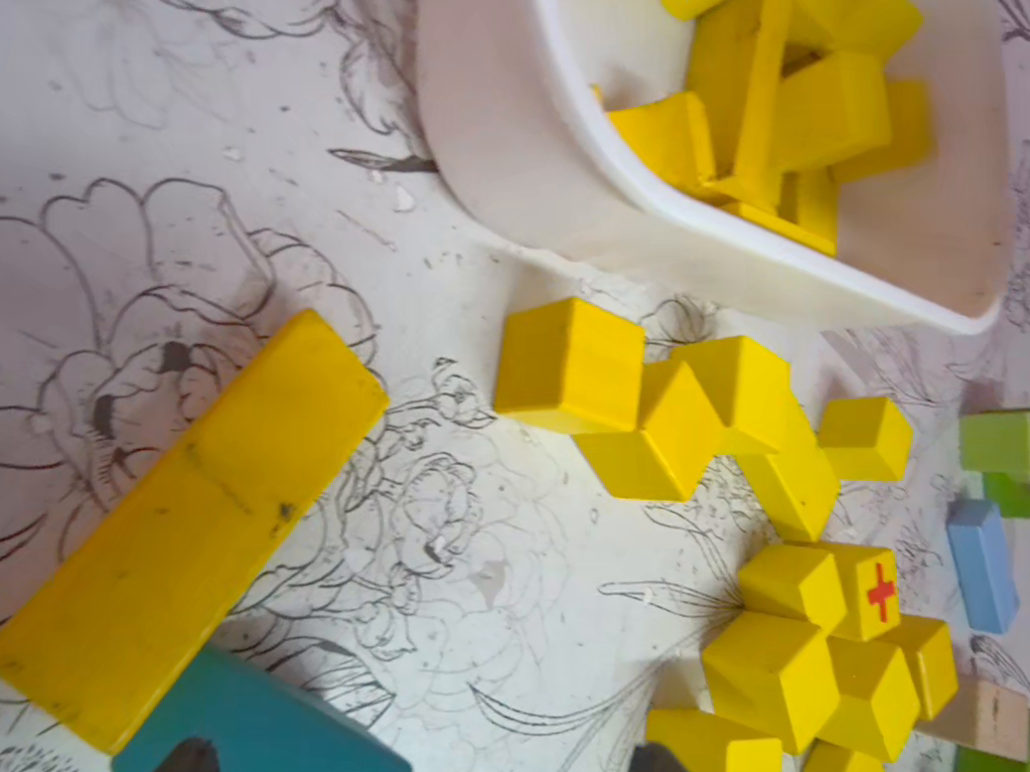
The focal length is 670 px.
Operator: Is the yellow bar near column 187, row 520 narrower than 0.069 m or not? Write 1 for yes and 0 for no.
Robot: 1
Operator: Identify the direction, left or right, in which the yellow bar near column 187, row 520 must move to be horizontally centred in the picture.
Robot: right
